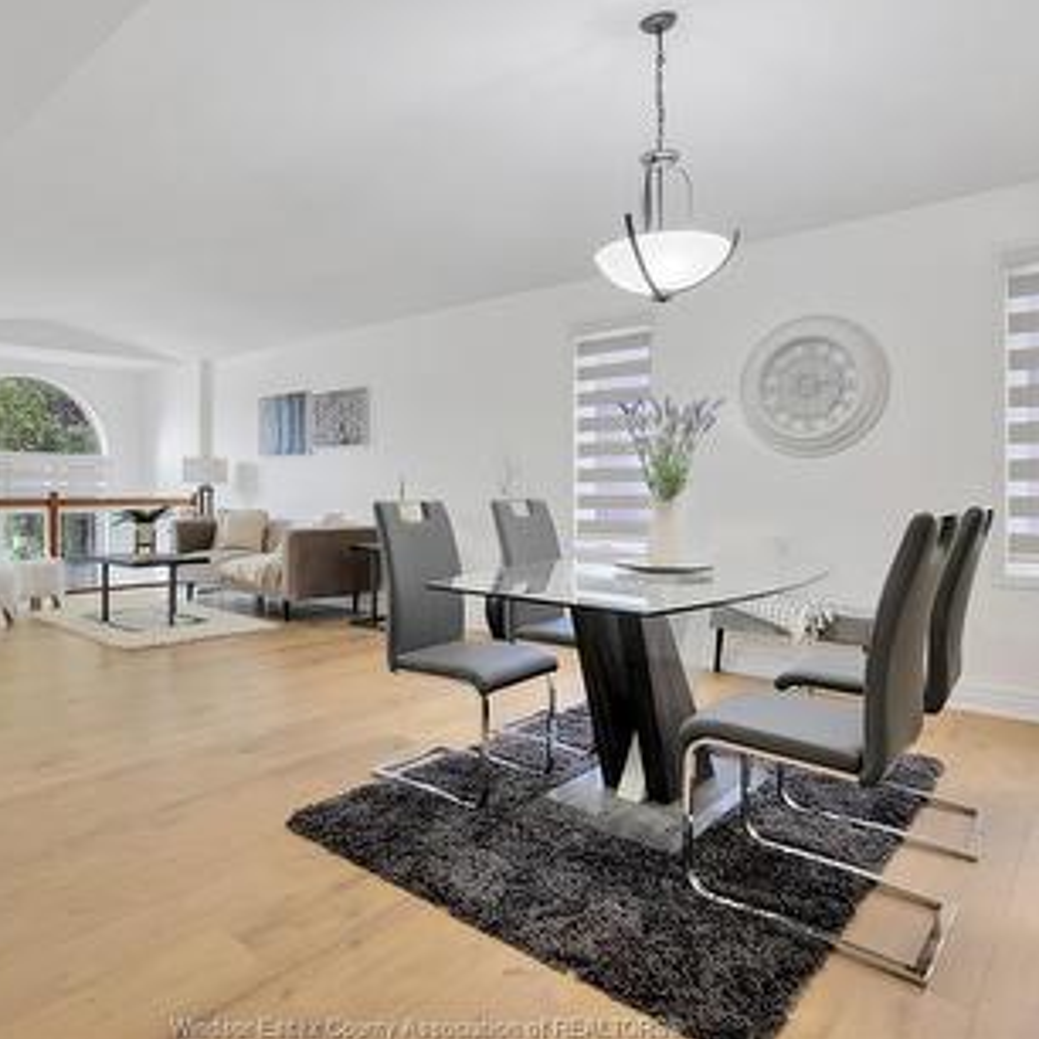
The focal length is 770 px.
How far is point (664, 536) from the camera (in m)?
2.92
